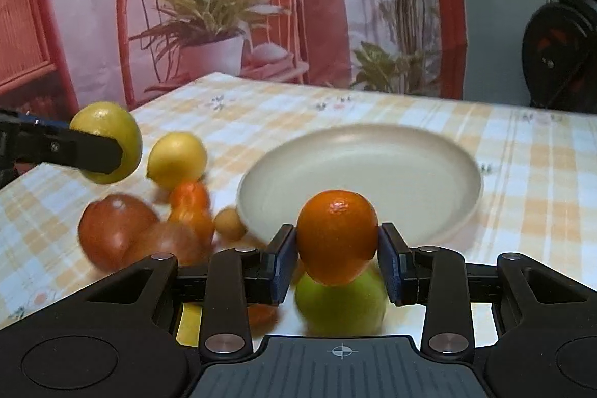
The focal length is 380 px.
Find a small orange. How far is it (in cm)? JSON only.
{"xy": [336, 227], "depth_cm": 13.1}
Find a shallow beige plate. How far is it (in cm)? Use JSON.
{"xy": [421, 183], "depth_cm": 32.2}
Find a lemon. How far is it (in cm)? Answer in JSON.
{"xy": [178, 157], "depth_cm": 33.6}
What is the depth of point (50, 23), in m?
0.58
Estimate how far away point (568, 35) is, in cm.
111.0
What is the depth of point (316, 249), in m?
0.13
